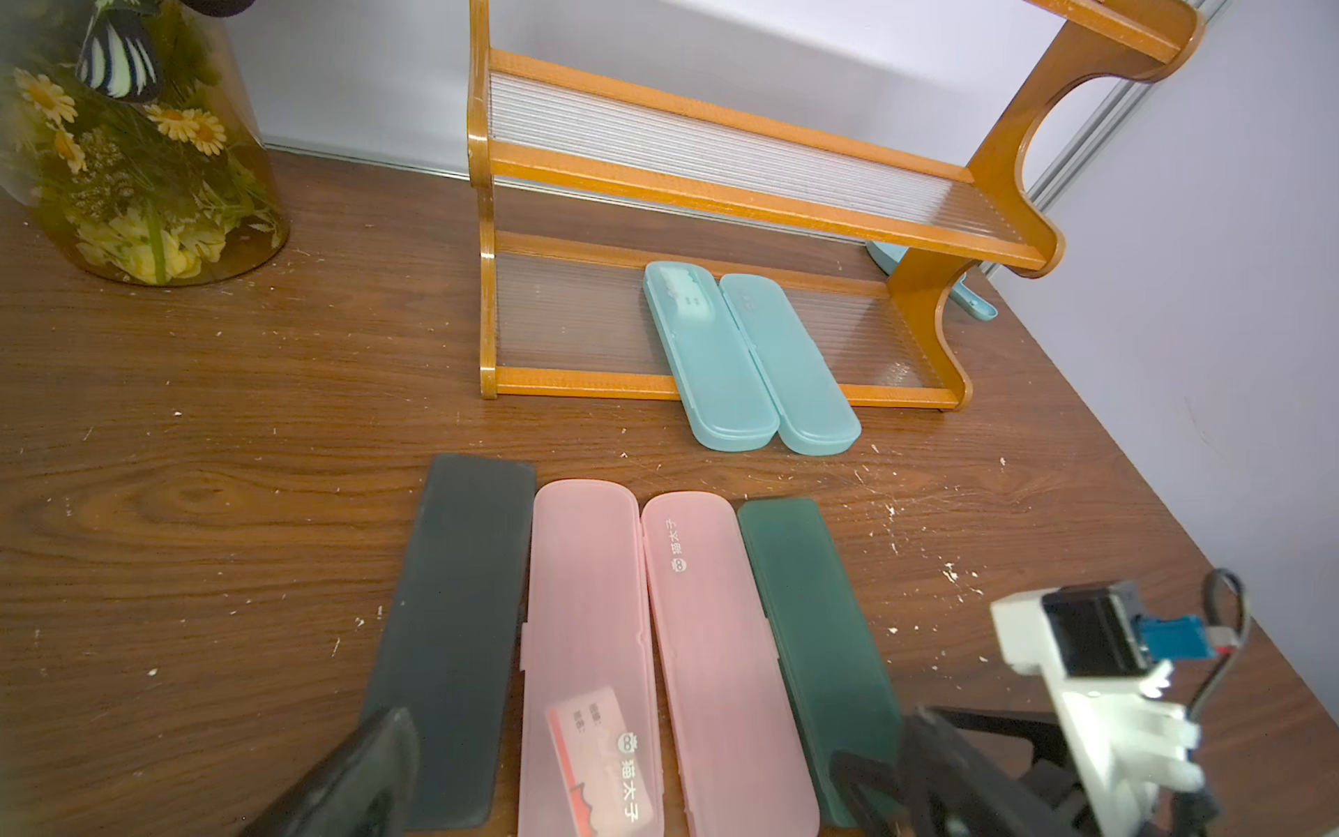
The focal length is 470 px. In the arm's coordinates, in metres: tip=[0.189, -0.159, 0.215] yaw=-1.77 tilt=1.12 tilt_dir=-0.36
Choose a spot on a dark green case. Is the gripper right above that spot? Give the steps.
Dark green case: pixel (844, 702)
Going straight down, the gripper lands at: (562, 776)
Offset right in the picture: about 0.169 m
Offset up in the picture: about 0.038 m
Picture right, in the arm's axes = (cos(yaw), sin(yaw)) = (cos(-1.77), sin(-1.77)) = (-0.198, -0.980)
Picture up, in the arm's axes = (-sin(yaw), cos(yaw)) = (0.980, -0.198)
Move = offset right * picture right + offset up * picture up = 0.169 * (-0.198, -0.980) + 0.038 * (0.980, -0.198) = (0.004, -0.173) m
New position = tip + move = (0.189, -0.159) + (0.004, -0.173) = (0.193, -0.332) m
Length of the move = sqrt(0.004^2 + (-0.173)^2) = 0.173 m
Lined up (within 0.02 m)? 0.173 >= 0.02, so no
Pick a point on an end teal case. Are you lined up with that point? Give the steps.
End teal case: pixel (820, 425)
Going straight down, the gripper lands at: (562, 776)
Offset right in the picture: about 0.184 m
Offset up in the picture: about 0.233 m
Picture right, in the arm's axes = (cos(yaw), sin(yaw)) = (cos(-1.77), sin(-1.77)) = (-0.198, -0.980)
Picture up, in the arm's axes = (-sin(yaw), cos(yaw)) = (0.980, -0.198)
Move = offset right * picture right + offset up * picture up = 0.184 * (-0.198, -0.980) + 0.233 * (0.980, -0.198) = (0.192, -0.226) m
New position = tip + move = (0.189, -0.159) + (0.192, -0.226) = (0.381, -0.385) m
Length of the move = sqrt(0.192^2 + (-0.226)^2) = 0.297 m
Lined up (within 0.02 m)? 0.297 >= 0.02, so no
